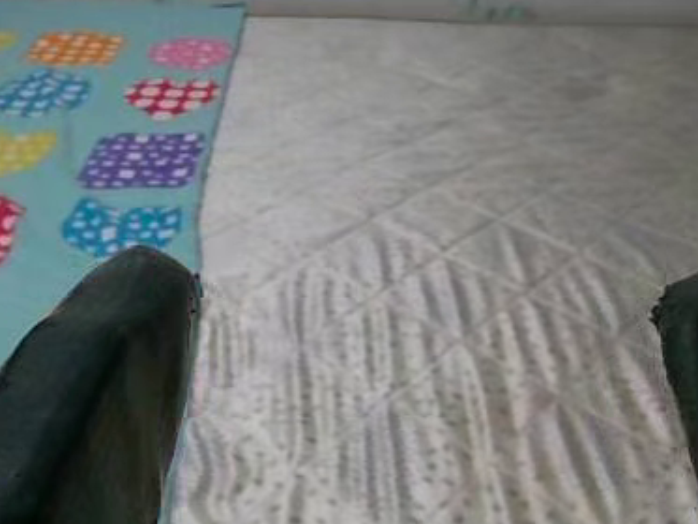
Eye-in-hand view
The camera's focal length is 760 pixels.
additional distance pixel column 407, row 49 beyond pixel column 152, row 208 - 421 mm.
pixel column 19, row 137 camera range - 935 mm.
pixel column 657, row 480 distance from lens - 549 mm.
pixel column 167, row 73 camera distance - 1104 mm.
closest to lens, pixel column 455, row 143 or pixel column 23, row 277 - Pixel column 23, row 277.
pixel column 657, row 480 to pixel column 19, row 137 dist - 799 mm.
